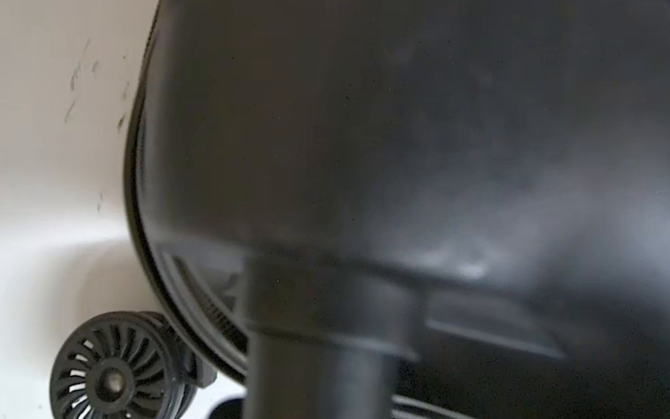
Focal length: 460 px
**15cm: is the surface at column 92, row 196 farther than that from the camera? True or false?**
true

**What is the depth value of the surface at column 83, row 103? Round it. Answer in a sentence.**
In this image, the depth of the surface at column 83, row 103 is roughly 22cm.

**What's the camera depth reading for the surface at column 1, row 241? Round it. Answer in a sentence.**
The range from the camera to the surface at column 1, row 241 is 20cm.

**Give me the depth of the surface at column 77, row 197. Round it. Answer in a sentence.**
Judging by eye, the surface at column 77, row 197 is 21cm from the camera.

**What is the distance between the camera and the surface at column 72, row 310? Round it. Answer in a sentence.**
In camera coordinates, the surface at column 72, row 310 has a depth of 20cm.

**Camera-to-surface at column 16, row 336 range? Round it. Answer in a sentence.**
The range from the camera to the surface at column 16, row 336 is 19cm.

